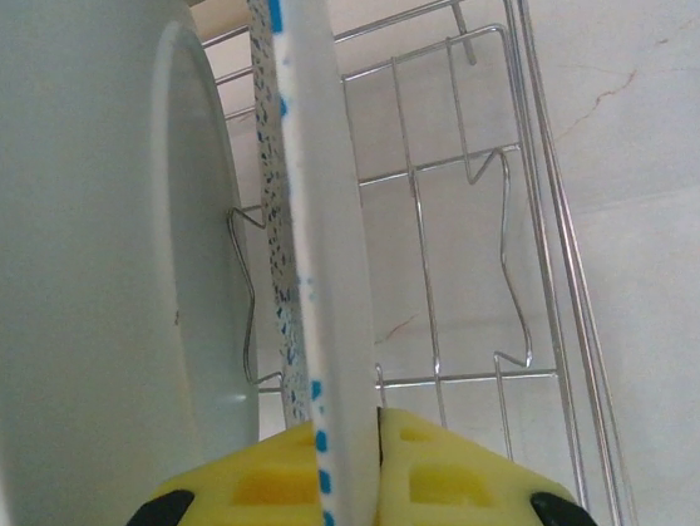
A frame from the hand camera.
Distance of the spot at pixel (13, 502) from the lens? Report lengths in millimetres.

The spot at pixel (13, 502) sits about 60 mm away.

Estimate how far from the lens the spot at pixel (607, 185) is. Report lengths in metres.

Approximately 0.240 m.

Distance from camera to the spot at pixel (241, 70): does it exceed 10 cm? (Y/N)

Y

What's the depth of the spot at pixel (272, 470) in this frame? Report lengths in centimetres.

7.1 cm.

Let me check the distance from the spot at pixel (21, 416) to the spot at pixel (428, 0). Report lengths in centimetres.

About 29.2 cm.

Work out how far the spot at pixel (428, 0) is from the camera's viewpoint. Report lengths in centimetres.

That's 28.2 cm.

